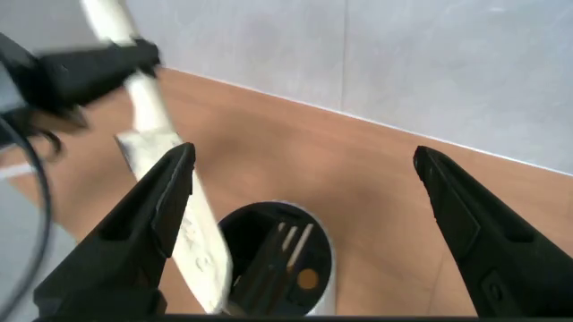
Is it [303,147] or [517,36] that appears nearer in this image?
[517,36]

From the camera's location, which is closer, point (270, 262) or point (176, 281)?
point (270, 262)

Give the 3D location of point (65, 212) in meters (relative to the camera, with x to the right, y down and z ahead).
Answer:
(-0.509, 0.121, 0.675)

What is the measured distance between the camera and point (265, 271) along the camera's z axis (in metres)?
0.307

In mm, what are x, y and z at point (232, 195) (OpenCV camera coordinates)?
(-117, 79, 657)

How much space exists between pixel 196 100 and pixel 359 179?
60.5 cm

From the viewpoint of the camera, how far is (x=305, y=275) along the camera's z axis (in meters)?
0.301

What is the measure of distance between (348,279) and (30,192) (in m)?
0.809

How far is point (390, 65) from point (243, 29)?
399 mm

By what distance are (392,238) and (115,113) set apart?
94.0cm

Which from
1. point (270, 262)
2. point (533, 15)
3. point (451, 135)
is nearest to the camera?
point (270, 262)

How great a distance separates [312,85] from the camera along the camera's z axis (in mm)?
775

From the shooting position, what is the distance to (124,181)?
28.59 inches

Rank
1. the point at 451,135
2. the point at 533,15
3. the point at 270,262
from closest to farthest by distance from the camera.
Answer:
the point at 270,262, the point at 533,15, the point at 451,135

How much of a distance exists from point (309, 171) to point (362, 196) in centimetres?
13.7

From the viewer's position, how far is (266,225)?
1.139ft

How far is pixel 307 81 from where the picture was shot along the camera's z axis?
2.556ft

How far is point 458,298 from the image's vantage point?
1.492ft

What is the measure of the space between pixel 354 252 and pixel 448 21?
1.457 feet

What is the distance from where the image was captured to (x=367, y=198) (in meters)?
0.610

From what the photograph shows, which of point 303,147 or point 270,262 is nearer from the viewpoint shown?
point 270,262

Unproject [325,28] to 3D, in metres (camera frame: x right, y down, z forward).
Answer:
(0.092, -0.295, 0.645)

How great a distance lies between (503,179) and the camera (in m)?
0.609
